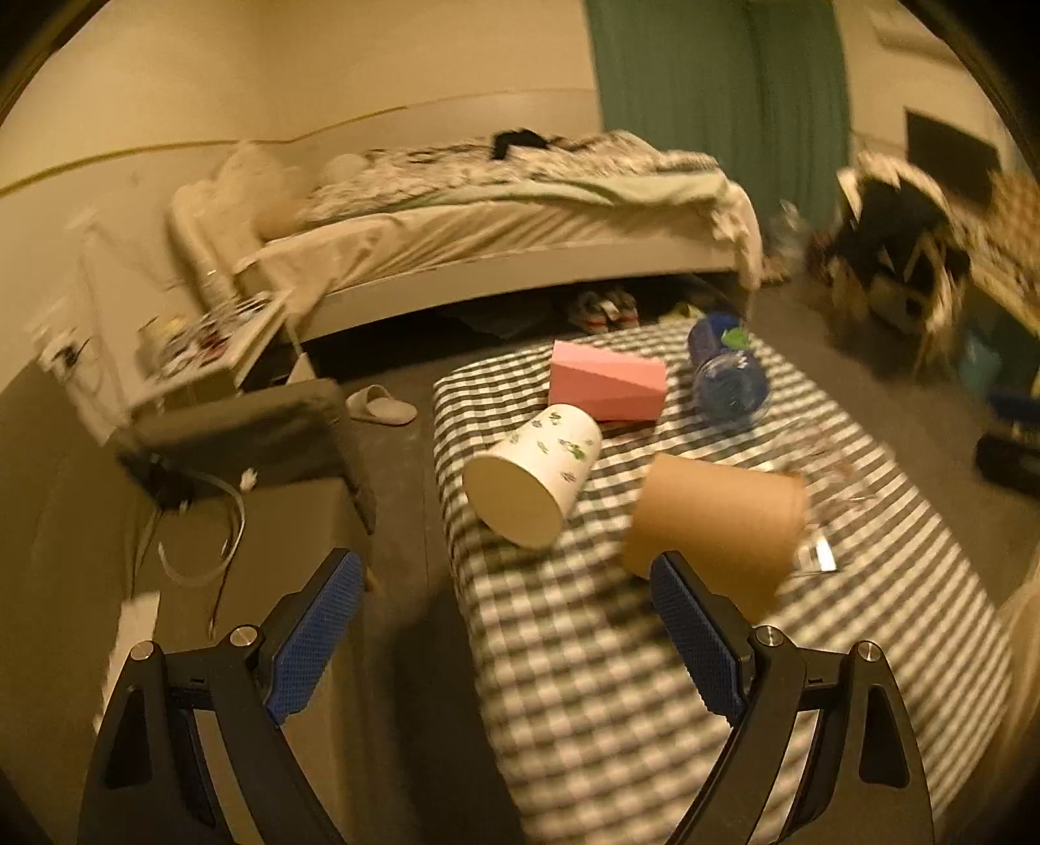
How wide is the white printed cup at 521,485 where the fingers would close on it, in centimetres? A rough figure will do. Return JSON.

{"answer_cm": 6}

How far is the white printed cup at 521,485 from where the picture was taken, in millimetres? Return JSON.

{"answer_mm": 229}

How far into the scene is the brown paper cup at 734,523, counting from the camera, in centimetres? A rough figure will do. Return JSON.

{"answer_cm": 17}

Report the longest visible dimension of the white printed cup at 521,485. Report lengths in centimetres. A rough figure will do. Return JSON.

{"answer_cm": 10}

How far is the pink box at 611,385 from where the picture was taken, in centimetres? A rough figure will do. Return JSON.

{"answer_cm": 31}

